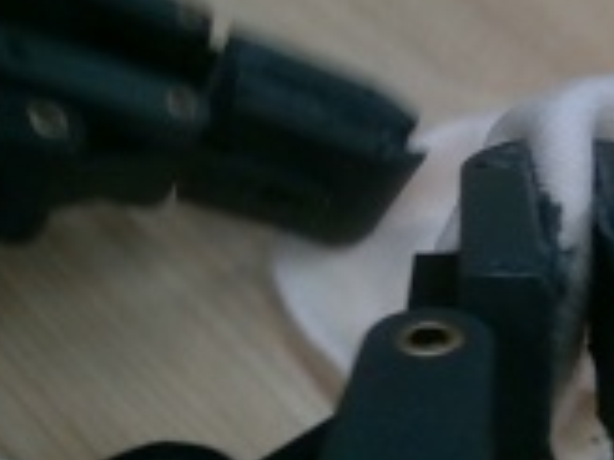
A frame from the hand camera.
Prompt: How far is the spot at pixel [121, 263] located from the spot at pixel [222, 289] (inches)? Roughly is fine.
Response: 1

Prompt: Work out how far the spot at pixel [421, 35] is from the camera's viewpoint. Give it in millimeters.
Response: 194

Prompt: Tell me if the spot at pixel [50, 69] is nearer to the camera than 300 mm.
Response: yes

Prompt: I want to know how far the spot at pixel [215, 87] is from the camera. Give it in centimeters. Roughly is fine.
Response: 15

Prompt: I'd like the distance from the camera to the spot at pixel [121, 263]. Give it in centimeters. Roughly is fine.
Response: 18

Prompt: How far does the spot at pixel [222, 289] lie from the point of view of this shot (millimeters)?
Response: 169

